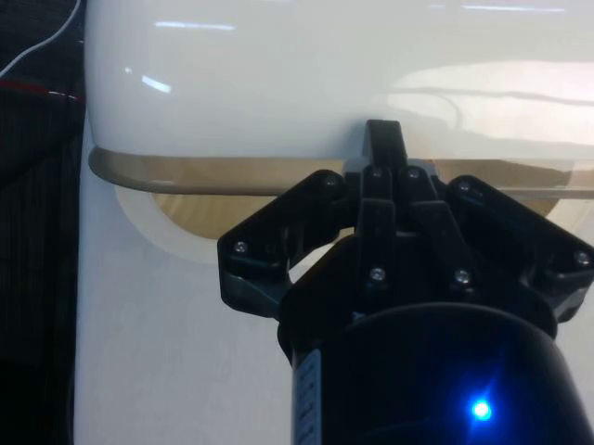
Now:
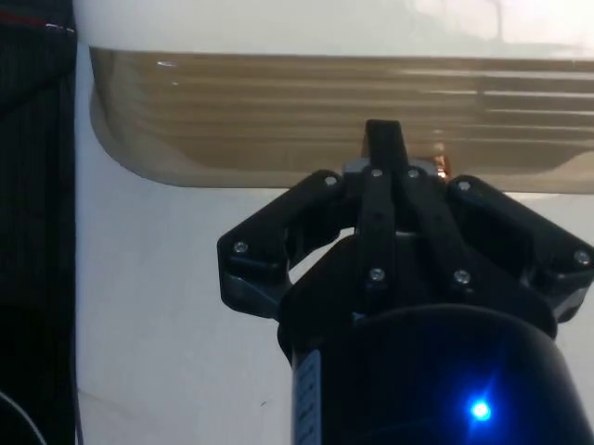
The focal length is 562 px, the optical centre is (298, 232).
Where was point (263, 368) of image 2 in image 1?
[255, 423]
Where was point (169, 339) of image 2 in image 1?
[164, 396]
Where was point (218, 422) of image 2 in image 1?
out of view
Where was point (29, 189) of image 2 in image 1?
[29, 248]
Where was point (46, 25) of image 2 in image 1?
[49, 92]
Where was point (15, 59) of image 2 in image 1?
[18, 125]
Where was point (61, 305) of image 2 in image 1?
[57, 362]
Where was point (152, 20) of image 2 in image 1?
[154, 129]
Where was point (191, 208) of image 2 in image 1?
[186, 270]
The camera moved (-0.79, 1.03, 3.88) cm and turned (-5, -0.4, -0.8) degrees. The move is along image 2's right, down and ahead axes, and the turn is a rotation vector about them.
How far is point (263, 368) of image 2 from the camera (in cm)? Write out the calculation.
Same point in image 1: (255, 423)
Lens distortion: small
Corrected for the turn = (255, 423) rotated by (5, 0.4, 0.8) degrees = (258, 369)
Parallax in x = 258 − 263 = -5 px, too small to triangulate
Depth by eye ≈ 65.1 cm
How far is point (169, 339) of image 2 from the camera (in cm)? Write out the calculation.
Same point in image 1: (164, 396)
Lens distortion: small
Corrected for the turn = (164, 396) rotated by (5, 0.4, 0.8) degrees = (169, 342)
Parallax in y = 342 − 339 = 3 px, too small to triangulate
Depth by eye ≈ 63.2 cm
